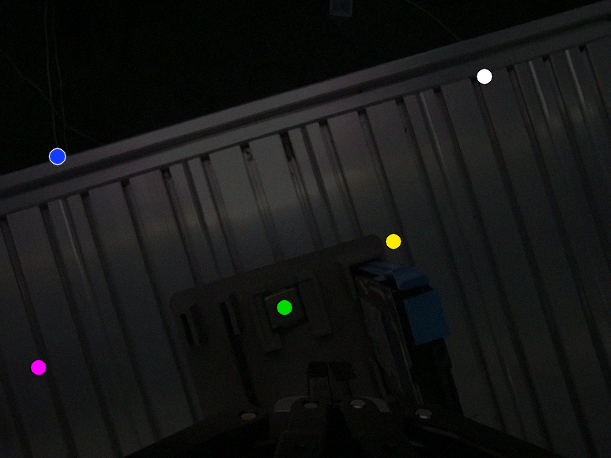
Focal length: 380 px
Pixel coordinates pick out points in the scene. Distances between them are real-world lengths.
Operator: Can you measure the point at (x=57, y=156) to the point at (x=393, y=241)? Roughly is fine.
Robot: 121 centimetres
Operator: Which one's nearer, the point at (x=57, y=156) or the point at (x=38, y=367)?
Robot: the point at (x=38, y=367)
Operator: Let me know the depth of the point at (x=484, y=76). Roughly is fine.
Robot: 38 centimetres
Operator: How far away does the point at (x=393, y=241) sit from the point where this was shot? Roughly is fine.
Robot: 37 centimetres
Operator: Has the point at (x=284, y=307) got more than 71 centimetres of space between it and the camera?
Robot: nope
